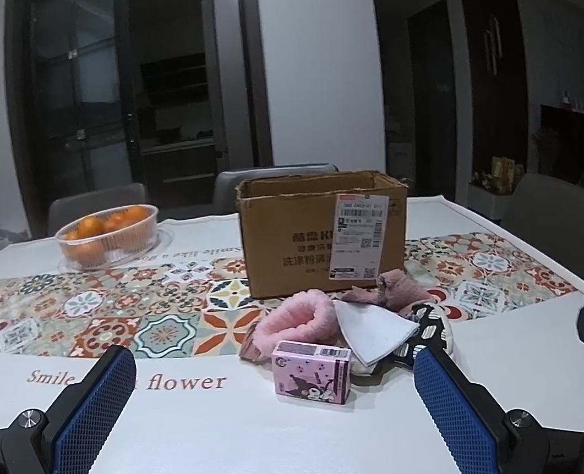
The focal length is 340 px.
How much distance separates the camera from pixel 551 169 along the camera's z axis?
89.51 inches

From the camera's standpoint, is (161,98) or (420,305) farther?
(161,98)

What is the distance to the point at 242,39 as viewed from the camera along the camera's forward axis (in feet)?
4.941

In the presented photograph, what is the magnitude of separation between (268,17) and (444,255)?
142.9 cm

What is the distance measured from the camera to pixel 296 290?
47.8 centimetres

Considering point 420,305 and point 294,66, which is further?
point 294,66

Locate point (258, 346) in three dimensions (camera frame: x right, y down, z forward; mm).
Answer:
(-33, 110, 329)

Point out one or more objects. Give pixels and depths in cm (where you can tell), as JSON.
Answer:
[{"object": "open cardboard box", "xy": [321, 232], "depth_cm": 44.9}, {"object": "white table", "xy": [223, 455], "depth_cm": 23.9}, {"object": "patterned runner", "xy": [113, 312], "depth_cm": 46.3}, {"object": "black-and-white patterned mitt", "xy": [430, 326], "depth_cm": 31.6}, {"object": "dusty-pink cloth", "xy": [391, 291], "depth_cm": 36.5}, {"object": "pink fluffy band", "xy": [295, 321]}]

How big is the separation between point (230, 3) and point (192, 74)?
2.035m

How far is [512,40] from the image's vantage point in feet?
6.872

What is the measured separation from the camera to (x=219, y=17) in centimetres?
154.9

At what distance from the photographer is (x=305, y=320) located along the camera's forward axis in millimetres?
324

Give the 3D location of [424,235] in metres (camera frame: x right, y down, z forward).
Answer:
(0.274, -0.005, 0.665)

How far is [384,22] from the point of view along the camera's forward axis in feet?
10.469

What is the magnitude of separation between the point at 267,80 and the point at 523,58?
2.397 metres

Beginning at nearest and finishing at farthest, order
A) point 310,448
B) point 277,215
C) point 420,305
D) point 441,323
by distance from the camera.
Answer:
point 310,448, point 441,323, point 420,305, point 277,215

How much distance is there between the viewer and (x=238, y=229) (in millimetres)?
784

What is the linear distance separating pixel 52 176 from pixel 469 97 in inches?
121.79
